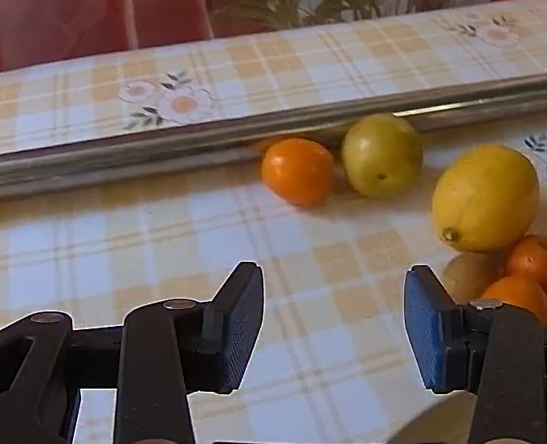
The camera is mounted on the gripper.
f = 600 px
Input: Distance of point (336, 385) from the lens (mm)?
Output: I'd estimate 266 mm.
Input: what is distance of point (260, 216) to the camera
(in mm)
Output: Its depth is about 332 mm.
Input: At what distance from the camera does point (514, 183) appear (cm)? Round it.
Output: 28 cm.
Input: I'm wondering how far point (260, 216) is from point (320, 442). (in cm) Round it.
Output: About 13 cm apart.
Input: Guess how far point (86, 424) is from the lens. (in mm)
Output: The depth is 252 mm.
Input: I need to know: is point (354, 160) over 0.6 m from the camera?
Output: No
